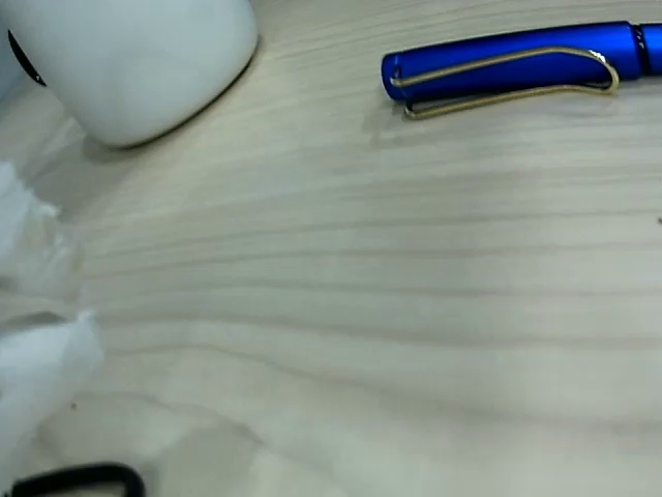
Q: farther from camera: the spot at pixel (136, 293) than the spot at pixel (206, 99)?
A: no
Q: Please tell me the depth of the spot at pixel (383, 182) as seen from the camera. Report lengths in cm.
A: I'd estimate 6.8cm.
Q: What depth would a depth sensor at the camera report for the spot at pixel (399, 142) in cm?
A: The depth is 7.1cm.
